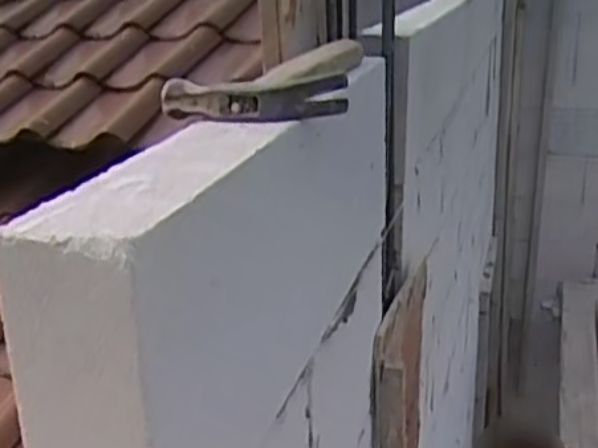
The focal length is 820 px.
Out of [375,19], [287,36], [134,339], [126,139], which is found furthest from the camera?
[126,139]

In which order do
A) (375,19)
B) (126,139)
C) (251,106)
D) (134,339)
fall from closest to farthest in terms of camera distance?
(134,339) → (251,106) → (375,19) → (126,139)

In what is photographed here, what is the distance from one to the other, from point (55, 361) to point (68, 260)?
0.057 meters

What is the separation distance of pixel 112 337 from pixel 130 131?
1924 millimetres

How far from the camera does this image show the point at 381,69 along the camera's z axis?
971 millimetres

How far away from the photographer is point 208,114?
0.609 meters

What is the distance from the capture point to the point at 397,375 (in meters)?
0.971

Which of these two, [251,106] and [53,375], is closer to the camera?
[53,375]

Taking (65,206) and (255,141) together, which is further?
(255,141)

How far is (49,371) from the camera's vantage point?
0.396 metres

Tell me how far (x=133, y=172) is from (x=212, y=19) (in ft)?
7.789

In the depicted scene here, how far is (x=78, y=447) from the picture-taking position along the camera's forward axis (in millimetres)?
407

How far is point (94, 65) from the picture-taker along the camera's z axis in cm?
270.0

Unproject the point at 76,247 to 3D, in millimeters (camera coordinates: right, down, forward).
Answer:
(-100, 10, 367)

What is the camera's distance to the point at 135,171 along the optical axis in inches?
18.71

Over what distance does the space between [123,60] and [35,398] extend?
233.3cm

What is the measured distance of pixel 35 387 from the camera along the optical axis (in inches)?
15.79

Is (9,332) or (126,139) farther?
(126,139)

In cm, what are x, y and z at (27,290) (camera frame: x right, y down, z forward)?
(-12.8, 3.1, 38.2)

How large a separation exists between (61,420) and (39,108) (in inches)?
83.98

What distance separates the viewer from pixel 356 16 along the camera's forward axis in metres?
1.139

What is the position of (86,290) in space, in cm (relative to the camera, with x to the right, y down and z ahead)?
(-9.7, 3.1, 37.3)

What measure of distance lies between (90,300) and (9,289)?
0.140 ft
